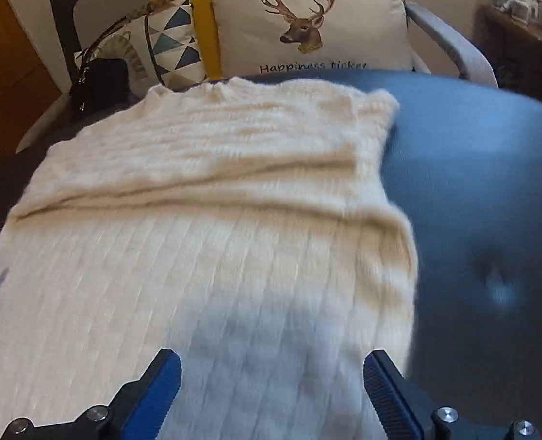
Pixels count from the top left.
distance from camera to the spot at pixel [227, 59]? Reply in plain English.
It's 69.0 centimetres away.
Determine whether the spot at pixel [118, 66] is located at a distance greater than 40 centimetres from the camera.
yep
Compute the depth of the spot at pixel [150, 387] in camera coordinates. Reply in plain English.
7.6 centimetres from the camera.
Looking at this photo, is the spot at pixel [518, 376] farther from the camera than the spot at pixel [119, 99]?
nope
